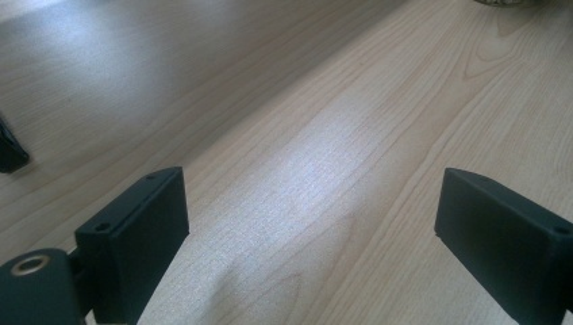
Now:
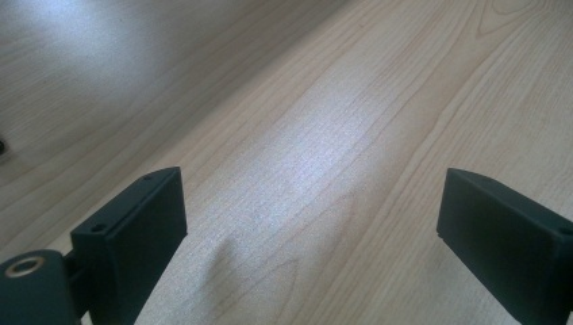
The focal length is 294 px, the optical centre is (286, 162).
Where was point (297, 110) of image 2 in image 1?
[303, 137]
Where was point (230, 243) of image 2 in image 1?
[239, 256]
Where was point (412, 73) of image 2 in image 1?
[406, 109]
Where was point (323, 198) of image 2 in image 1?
[325, 218]
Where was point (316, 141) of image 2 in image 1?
[320, 166]
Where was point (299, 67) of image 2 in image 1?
[304, 98]
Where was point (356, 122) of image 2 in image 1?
[355, 150]
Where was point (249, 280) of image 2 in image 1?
[256, 292]
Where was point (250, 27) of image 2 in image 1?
[261, 60]
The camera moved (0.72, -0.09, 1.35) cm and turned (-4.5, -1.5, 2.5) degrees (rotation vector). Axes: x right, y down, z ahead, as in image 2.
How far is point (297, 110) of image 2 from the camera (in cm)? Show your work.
Match in image 1: (303, 137)
Lens distortion: small
Without the rotation = (303, 137) rotated by (4.5, 1.5, -2.5) degrees = (309, 113)
Shift in x = 309 - 297 = 12 px
Pixels from centre = 309 - 286 = 23 px
Depth = (focal length × move right - pixels from centre × move ahead) / shift = (294 × 0.72 - 23 × 1.35) / 12 = (211.68 - 31.05) / 12 = 180.63 / 12 = 15.1 cm
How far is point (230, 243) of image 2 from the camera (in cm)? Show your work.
Match in image 1: (239, 256)
Lens distortion: small
Without the rotation = (239, 256) rotated by (4.5, 1.5, -2.5) degrees = (251, 233)
Shift in x = 251 - 230 = 21 px
Pixels from centre = 251 - 286 = -35 px
Depth = (focal length × move right - pixels from centre × move ahead) / shift = (294 × 0.72 - (-35) × 1.35) / 21 = (211.68 - (-47.25)) / 21 = 258.93 / 21 = 12.3 cm
